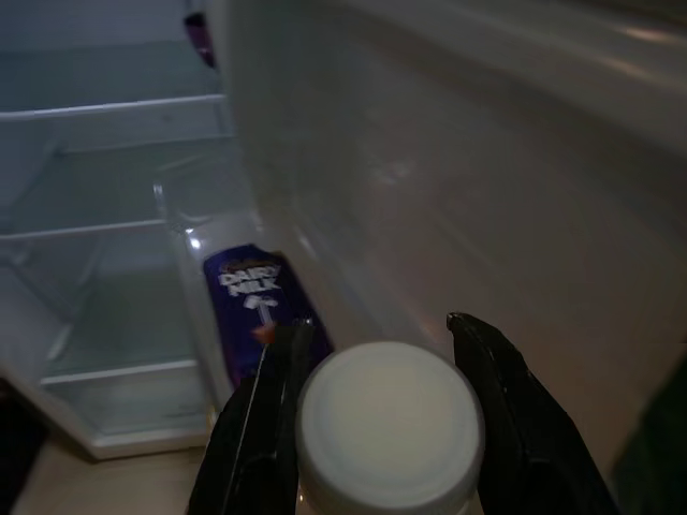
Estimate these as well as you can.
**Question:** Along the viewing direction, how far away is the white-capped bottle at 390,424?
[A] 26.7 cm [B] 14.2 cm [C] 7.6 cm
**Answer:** C

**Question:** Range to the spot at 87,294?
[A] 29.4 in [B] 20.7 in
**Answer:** A

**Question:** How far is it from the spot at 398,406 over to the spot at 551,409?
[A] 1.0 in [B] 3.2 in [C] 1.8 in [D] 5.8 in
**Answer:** A

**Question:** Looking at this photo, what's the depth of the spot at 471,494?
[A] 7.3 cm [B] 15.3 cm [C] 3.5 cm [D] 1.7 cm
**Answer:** A

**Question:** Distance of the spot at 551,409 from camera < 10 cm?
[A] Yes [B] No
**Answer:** A

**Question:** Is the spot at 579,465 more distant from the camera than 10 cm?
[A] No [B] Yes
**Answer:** A

